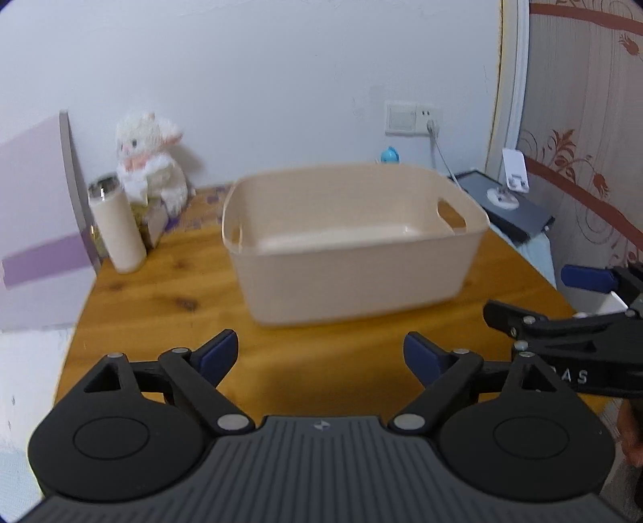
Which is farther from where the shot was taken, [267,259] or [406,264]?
[406,264]

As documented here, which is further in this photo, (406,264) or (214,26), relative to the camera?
(214,26)

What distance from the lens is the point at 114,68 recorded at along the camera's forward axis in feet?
1.421

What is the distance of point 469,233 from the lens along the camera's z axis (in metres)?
0.284

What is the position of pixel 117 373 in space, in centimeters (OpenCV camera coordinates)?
(-6.8, 3.7, 7.8)

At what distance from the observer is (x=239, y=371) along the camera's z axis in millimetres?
295

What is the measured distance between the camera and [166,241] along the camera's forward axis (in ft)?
1.628

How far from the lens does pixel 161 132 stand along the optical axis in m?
0.499

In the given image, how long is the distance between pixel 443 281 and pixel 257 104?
0.545 metres

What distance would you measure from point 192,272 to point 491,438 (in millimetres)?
442

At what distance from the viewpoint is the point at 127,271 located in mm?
425

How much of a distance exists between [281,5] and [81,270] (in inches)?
30.46

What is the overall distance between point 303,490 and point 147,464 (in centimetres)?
3.1

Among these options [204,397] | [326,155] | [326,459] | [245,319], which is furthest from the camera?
[326,155]

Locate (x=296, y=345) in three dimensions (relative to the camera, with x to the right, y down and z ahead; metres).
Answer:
(-0.028, 0.091, 0.323)

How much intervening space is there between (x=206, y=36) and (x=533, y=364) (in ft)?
2.357

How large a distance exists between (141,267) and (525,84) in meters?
1.098

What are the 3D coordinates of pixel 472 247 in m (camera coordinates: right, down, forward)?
(0.166, -0.017, 0.302)

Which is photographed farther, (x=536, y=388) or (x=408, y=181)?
(x=408, y=181)

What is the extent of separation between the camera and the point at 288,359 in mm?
308

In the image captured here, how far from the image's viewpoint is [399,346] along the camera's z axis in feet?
1.041

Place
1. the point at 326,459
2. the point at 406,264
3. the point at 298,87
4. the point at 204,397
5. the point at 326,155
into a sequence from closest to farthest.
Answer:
1. the point at 326,459
2. the point at 204,397
3. the point at 406,264
4. the point at 298,87
5. the point at 326,155

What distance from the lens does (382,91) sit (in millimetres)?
651
